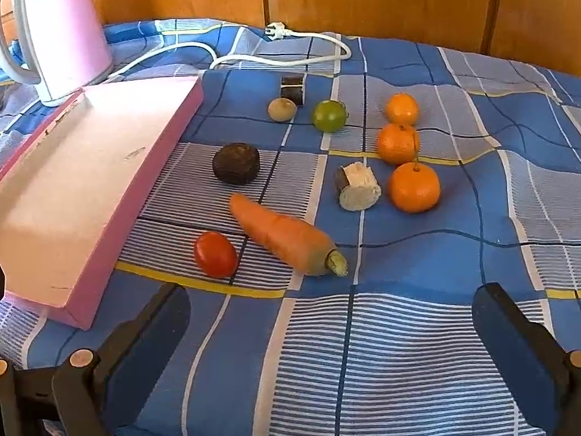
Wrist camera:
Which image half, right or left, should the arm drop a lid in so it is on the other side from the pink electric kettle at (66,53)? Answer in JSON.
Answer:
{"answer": "right"}
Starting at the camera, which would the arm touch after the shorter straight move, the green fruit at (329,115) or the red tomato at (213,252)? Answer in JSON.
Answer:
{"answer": "the red tomato"}
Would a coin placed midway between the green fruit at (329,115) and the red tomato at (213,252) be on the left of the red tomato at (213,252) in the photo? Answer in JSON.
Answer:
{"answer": "no"}
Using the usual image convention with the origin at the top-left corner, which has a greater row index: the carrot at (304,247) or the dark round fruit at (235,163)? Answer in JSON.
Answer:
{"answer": "the carrot"}
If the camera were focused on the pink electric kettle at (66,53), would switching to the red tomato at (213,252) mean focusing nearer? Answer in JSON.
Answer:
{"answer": "yes"}
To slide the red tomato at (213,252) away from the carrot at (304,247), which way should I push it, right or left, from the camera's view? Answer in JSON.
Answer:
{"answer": "left"}
